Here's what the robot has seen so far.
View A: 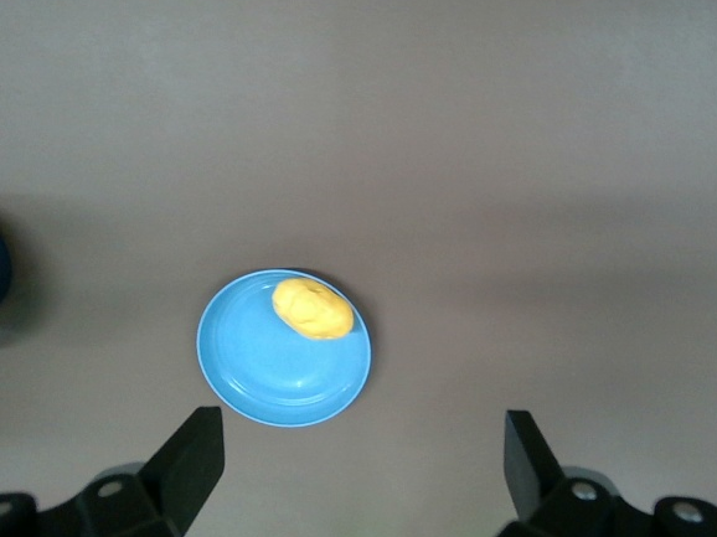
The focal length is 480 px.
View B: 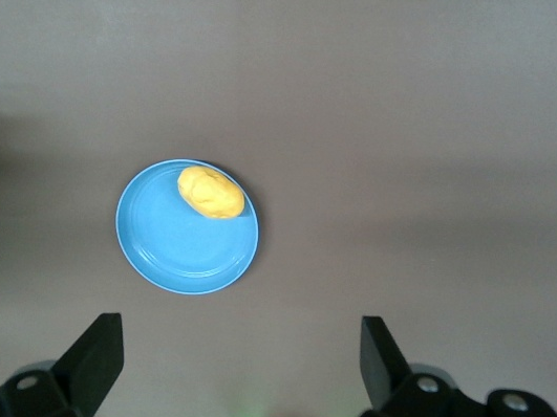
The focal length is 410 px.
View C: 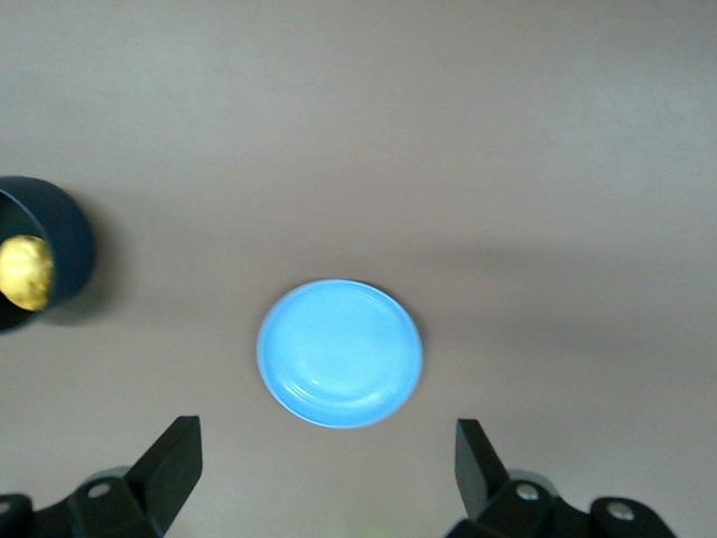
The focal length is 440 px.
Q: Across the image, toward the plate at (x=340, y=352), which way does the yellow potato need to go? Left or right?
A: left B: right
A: B
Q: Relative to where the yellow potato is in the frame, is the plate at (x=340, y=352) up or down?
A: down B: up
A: A
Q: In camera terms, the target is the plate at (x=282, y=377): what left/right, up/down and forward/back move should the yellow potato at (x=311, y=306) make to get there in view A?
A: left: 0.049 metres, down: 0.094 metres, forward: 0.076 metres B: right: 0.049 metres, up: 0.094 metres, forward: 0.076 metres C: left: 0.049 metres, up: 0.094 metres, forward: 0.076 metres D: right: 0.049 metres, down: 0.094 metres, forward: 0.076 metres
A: A
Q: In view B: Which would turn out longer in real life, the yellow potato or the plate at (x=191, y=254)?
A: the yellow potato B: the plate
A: B
